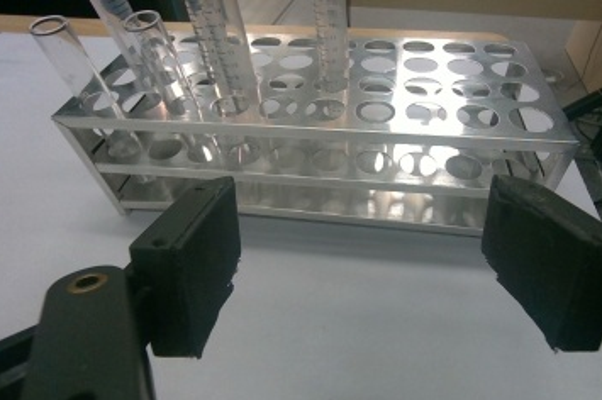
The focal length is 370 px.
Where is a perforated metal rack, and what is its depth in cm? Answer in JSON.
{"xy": [392, 151], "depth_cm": 18.0}
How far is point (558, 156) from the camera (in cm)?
16.1
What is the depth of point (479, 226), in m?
0.197
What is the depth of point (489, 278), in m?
0.193
